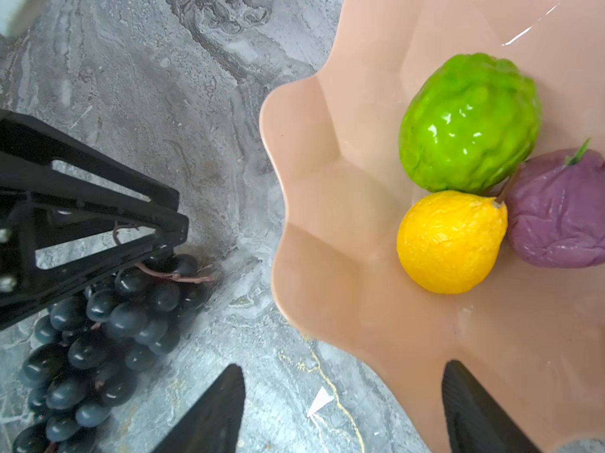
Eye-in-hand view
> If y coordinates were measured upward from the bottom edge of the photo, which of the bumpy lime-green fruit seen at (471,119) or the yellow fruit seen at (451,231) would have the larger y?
The bumpy lime-green fruit.
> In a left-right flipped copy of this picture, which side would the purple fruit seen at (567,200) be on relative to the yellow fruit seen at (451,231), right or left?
Left.
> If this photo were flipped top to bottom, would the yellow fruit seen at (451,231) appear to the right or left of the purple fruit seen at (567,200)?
Left.
